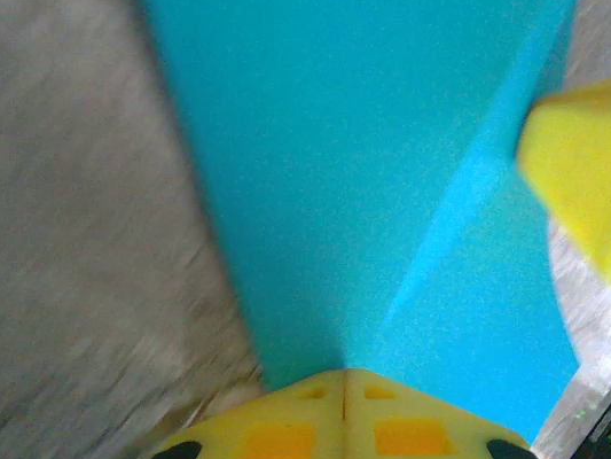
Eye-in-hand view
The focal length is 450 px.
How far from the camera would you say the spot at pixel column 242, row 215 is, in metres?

0.06 metres.

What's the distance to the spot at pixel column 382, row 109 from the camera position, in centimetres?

7 centimetres.

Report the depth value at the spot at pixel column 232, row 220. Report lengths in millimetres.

62 millimetres.

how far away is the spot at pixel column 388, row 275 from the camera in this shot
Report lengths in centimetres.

9 centimetres.

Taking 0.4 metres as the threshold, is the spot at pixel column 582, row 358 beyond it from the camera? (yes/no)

No.

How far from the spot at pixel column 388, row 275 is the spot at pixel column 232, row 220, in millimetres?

39 millimetres.

